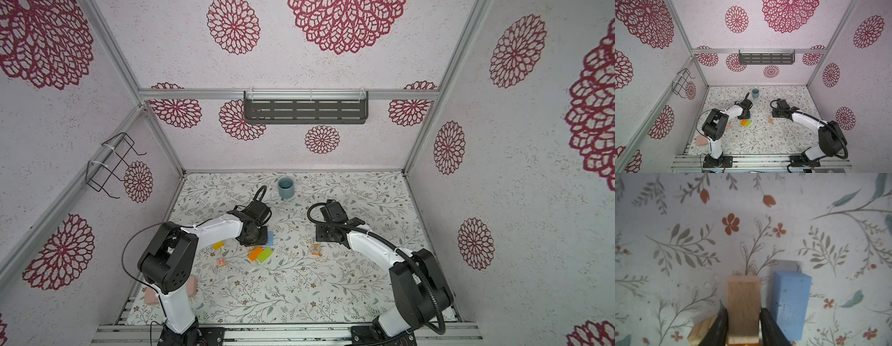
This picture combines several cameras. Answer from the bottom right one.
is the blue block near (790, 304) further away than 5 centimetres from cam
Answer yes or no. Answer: Yes.
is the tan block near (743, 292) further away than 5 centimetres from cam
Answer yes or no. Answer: Yes.
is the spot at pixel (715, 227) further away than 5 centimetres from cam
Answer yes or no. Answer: Yes.
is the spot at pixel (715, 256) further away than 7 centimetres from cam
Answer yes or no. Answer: Yes.
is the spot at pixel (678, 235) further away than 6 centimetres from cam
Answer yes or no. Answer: Yes.
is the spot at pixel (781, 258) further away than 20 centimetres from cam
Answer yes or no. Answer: No.
